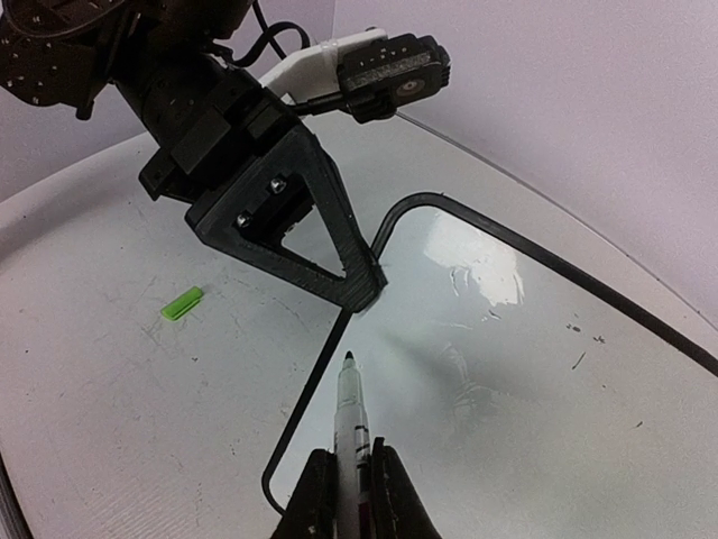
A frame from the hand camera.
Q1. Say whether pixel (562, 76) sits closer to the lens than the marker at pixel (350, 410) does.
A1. No

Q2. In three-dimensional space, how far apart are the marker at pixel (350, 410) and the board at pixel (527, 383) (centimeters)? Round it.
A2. 8

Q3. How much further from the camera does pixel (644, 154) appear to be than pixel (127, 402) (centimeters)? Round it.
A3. 14

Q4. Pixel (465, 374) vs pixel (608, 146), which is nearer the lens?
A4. pixel (465, 374)

